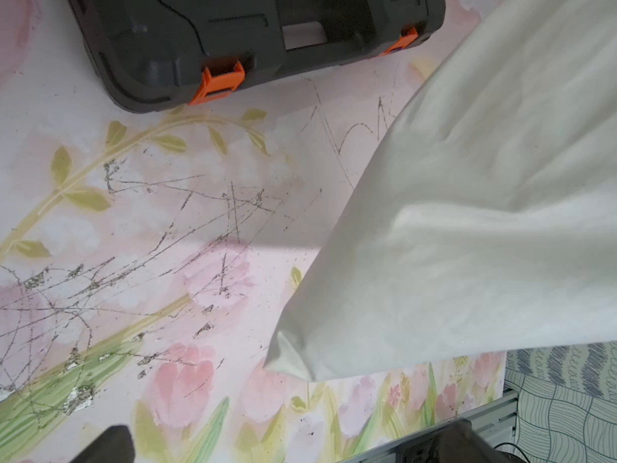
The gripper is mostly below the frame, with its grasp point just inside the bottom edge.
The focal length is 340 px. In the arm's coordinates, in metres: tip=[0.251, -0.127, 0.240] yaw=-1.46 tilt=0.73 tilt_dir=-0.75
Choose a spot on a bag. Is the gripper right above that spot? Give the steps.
Bag: at (542, 193)
Going straight down, the gripper lands at: (134, 311)
Gap right in the image ~ 0.123 m
Gap up in the image ~ 0.072 m
Image right, in the arm's axes = (cos(yaw), sin(yaw)) = (cos(-1.46), sin(-1.46)) = (0.111, -0.994)
Image up, in the arm's axes = (-sin(yaw), cos(yaw)) = (0.994, 0.111)
Move = gap right * image right + gap up * image up = 0.123 * (0.111, -0.994) + 0.072 * (0.994, 0.111) = (0.085, -0.114) m
Target = tip + move = (0.251, -0.127) + (0.085, -0.114) = (0.336, -0.241) m
Length of the move = sqrt(0.085**2 + (-0.114)**2) = 0.142 m
Lined up (within 0.02 m)? 0.142 >= 0.02, so no
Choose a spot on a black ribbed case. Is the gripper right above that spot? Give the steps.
Black ribbed case: at (254, 22)
Going straight down, the gripper lands at: (134, 311)
Gap right in the image ~ 0.066 m
Gap up in the image ~ 0.201 m
Image right, in the arm's axes = (cos(yaw), sin(yaw)) = (cos(-1.46), sin(-1.46)) = (0.111, -0.994)
Image up, in the arm's axes = (-sin(yaw), cos(yaw)) = (0.994, 0.111)
Move = gap right * image right + gap up * image up = 0.066 * (0.111, -0.994) + 0.201 * (0.994, 0.111) = (0.207, -0.043) m
Target = tip + move = (0.251, -0.127) + (0.207, -0.043) = (0.458, -0.170) m
Length of the move = sqrt(0.207**2 + (-0.043)**2) = 0.211 m
Lined up (within 0.02 m)? 0.211 >= 0.02, so no
